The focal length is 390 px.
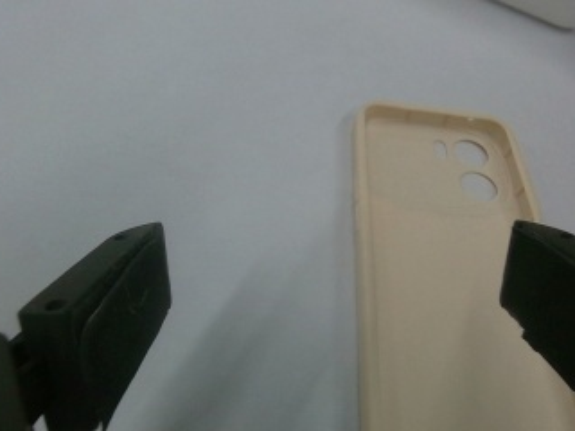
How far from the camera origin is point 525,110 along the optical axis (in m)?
0.223

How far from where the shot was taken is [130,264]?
0.255 ft

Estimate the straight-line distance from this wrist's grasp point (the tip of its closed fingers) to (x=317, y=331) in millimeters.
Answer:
45

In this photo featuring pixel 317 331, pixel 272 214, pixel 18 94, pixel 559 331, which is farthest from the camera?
pixel 18 94

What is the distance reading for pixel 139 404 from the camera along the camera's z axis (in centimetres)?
12.5

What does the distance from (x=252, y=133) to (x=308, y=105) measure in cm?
3.7

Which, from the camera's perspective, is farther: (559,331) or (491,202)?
(491,202)

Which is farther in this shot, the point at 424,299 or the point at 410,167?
the point at 410,167

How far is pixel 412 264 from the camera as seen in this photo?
0.521ft

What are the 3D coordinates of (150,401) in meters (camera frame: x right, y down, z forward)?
(-0.044, 0.060, 0.126)

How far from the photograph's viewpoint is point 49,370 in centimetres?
6.2

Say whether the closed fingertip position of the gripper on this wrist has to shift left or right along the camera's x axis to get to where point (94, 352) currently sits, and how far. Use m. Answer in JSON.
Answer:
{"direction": "left", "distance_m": 0.044}

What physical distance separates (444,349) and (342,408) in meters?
0.044

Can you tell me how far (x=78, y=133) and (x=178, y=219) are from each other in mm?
67

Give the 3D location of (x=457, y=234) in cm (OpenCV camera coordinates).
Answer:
(7.5, 0.8, 16.9)

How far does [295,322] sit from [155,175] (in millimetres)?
88

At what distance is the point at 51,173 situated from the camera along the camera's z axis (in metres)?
0.167

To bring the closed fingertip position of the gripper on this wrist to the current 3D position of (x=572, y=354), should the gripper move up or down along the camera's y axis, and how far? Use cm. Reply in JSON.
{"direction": "down", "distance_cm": 1.9}

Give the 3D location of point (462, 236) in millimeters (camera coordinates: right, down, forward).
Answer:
(77, 9, 169)

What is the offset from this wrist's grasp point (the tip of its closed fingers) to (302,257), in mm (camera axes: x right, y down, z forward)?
(-6, 9, 44)

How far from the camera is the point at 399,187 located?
7.08 inches

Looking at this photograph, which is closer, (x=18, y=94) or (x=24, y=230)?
(x=24, y=230)

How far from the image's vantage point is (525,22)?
0.275 m

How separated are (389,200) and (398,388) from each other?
0.079 m

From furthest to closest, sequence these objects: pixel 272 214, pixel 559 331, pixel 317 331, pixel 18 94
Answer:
1. pixel 18 94
2. pixel 272 214
3. pixel 317 331
4. pixel 559 331

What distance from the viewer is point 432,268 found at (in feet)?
0.520

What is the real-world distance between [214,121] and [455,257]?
0.420 ft
